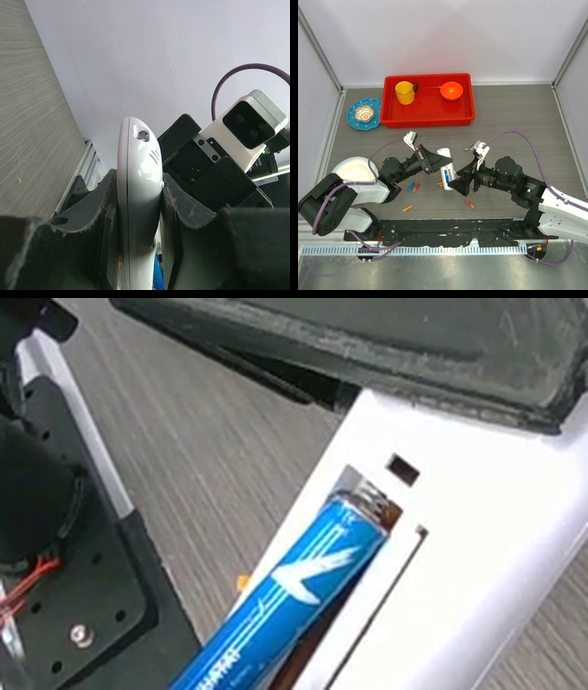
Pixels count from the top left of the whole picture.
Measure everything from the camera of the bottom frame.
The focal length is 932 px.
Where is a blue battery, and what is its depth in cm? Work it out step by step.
Location: (285, 613)
Edge pixels: (257, 586), (307, 629)
Size in pixels = sqrt((307 - 257)^2 + (629 - 586)^2) = 66 px
True size: about 1.0 cm
Depth = focal length * true size / size in pixels = 932 * 1.0 / 66 = 14.1 cm
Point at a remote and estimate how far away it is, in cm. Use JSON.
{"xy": [582, 458], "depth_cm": 12.1}
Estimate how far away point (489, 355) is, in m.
0.114
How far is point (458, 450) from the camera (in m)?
0.129
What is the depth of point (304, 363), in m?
0.135
